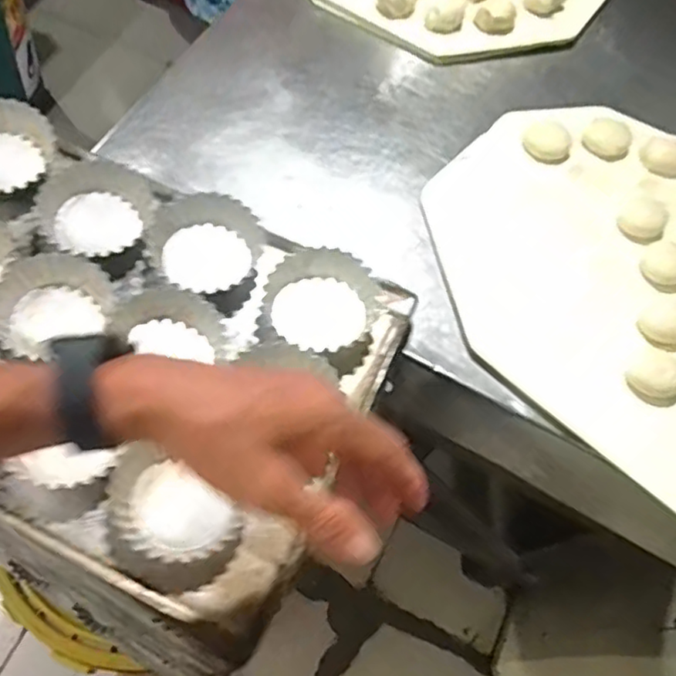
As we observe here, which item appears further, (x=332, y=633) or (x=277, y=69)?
(x=332, y=633)

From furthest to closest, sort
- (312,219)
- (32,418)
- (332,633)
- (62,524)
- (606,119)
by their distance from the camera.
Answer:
(332,633), (606,119), (312,219), (62,524), (32,418)

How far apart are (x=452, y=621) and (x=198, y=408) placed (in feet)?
3.856

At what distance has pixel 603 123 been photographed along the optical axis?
79.1cm

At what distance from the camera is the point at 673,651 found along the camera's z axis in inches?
33.34

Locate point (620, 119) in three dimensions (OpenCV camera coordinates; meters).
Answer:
(0.304, -0.237, 0.787)

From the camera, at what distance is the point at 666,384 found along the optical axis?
2.087 feet

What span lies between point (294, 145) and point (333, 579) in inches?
34.83

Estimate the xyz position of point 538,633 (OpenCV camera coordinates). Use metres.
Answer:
(0.373, 0.574, 1.186)

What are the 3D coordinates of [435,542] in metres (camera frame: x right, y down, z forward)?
(0.197, 0.443, 1.304)

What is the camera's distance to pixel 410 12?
2.793ft

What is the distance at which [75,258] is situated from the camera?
1.641 ft

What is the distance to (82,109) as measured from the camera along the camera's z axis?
1774 mm

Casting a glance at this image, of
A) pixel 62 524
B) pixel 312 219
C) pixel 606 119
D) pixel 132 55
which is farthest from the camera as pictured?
pixel 132 55

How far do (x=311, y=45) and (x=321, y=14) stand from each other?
0.058 meters

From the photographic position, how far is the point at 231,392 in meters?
0.278

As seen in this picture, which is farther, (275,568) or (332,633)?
(332,633)

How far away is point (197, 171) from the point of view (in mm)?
719

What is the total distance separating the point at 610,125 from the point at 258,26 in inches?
17.78

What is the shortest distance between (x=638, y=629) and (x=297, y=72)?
991mm

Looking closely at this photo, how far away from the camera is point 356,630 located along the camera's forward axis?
1.212 metres

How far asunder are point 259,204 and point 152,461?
0.357 m

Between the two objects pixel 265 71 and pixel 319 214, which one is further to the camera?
pixel 265 71
